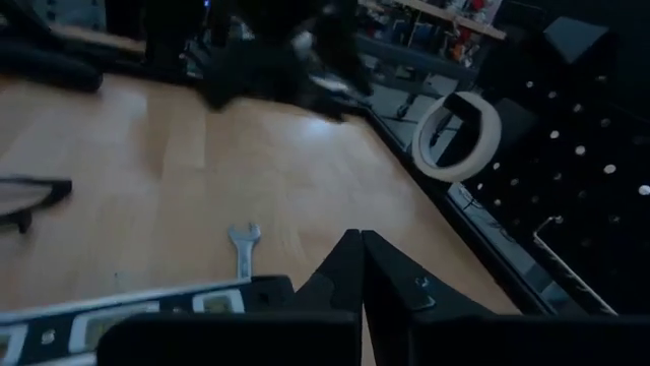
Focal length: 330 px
[INFO] gripper move toward the small silver wrench @ column 244, row 249: Left: 84 millimetres, down: 100 millimetres, forward: 155 millimetres.
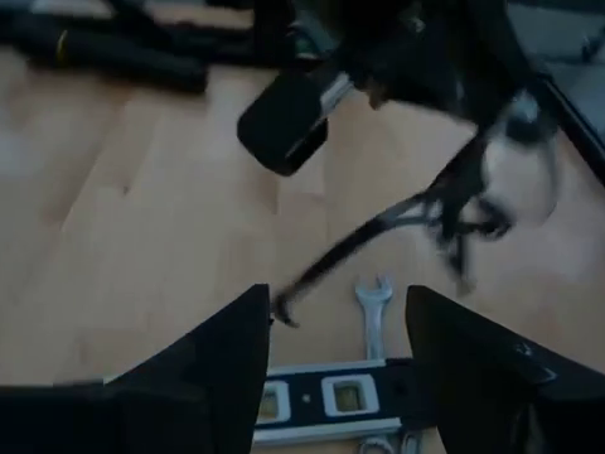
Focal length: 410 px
[INFO] gripper move toward the small silver wrench @ column 372, row 314: Right: 43 millimetres, down: 107 millimetres, forward: 160 millimetres.
